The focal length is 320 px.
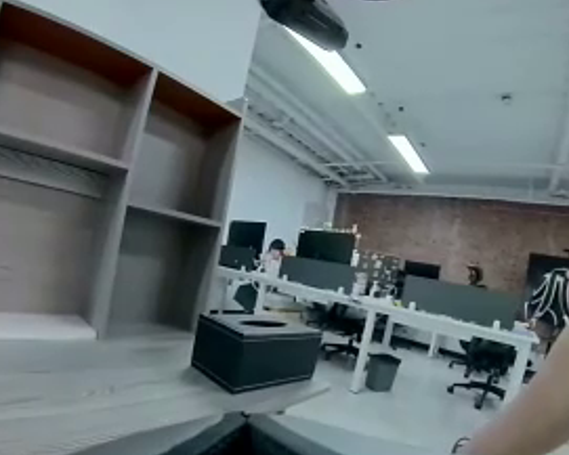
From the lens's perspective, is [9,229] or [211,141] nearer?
[9,229]

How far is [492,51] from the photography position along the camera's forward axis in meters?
2.244

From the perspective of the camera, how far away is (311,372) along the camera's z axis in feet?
1.868

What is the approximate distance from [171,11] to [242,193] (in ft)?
12.564

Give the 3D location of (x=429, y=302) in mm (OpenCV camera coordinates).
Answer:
(1104, 554, 2283)

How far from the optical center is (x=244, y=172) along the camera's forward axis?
4528 millimetres

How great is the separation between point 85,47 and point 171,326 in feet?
2.121

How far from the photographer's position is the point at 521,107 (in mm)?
2828

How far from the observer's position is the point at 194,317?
2.419 ft

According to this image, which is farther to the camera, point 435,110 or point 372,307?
point 435,110

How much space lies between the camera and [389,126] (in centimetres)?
380.9

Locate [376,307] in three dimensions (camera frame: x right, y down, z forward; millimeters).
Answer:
(752, 632, 2479)

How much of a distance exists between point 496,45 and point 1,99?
3.056 metres

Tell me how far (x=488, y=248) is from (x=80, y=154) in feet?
17.196

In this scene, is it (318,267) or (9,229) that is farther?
(318,267)

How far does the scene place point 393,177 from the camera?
528.9 centimetres

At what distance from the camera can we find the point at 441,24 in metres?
2.135

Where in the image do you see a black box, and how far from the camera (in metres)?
[255, 349], 0.456 metres
